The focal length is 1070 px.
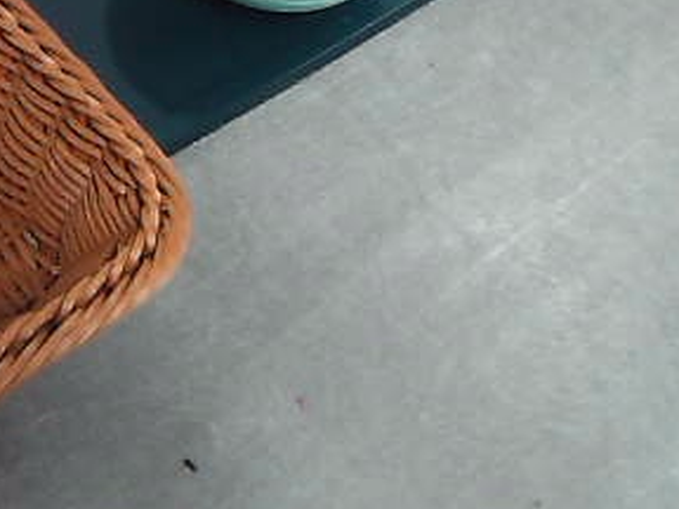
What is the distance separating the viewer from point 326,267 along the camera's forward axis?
403 millimetres

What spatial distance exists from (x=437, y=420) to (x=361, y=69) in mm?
154

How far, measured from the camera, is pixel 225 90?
425 millimetres

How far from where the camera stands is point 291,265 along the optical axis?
40.1 centimetres

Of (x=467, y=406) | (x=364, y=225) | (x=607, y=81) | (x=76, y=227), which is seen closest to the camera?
(x=76, y=227)

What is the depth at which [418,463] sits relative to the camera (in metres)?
0.376

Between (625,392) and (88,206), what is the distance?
208 mm

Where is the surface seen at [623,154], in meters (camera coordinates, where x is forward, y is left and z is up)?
(0.456, -0.123, 0.044)

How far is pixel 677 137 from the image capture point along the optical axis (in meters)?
0.465

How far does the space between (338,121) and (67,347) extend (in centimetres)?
16.7

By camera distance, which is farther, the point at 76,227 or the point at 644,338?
the point at 644,338

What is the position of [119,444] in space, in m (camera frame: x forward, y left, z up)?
(0.360, 0.072, -0.063)

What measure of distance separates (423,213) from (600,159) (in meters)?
0.088

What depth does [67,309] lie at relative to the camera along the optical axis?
310 millimetres

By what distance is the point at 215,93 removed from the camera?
42.4cm

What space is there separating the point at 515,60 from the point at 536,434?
17.1 centimetres

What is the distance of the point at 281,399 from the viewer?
0.377 m

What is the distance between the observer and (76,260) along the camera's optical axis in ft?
1.182

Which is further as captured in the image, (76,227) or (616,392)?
(616,392)

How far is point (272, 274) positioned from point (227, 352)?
0.115ft

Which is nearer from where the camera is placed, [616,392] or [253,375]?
[253,375]

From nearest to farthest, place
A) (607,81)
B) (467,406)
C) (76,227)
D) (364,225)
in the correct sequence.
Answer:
(76,227) → (467,406) → (364,225) → (607,81)

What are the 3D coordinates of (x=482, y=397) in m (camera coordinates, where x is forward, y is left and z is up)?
(0.392, -0.053, -0.053)
